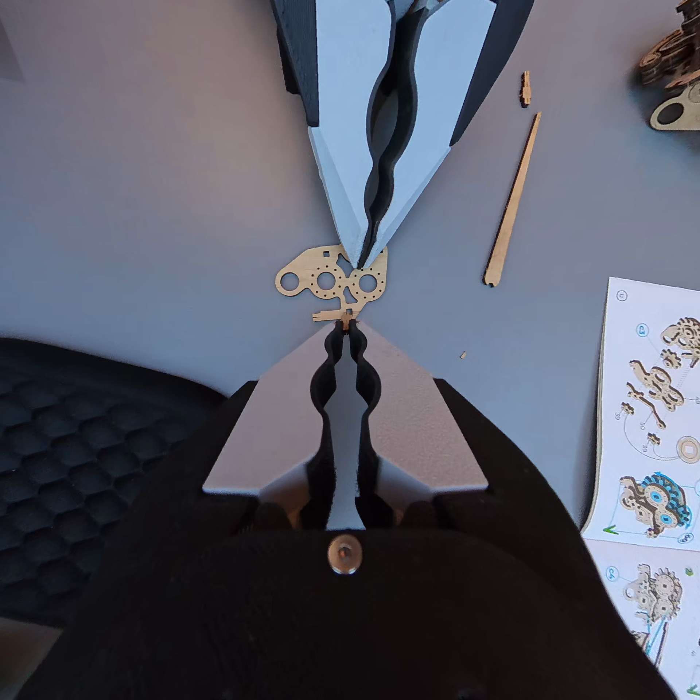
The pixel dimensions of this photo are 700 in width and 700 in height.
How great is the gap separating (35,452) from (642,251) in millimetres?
342

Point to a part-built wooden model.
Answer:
(674,76)

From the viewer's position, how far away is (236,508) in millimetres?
61

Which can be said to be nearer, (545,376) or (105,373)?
(105,373)

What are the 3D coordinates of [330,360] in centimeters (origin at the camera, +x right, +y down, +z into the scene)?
(-0.7, 0.4, 10.5)

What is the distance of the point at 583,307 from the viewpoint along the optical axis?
17.3cm

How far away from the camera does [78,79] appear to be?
0.520 ft

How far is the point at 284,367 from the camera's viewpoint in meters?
0.102

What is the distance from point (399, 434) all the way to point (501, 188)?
6.57 inches

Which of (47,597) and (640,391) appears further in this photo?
(640,391)

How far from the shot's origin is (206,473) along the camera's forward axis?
6.8 cm

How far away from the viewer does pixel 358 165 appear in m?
0.119

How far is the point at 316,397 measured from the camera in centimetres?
9.2

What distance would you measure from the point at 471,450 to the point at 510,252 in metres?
0.143

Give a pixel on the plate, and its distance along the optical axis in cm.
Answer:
(303, 280), 16.2 cm

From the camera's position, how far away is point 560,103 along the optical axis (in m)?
0.173

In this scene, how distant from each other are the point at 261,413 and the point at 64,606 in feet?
0.519

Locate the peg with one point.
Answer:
(346, 317)

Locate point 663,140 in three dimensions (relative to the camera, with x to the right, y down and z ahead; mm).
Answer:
(187, -125, 176)
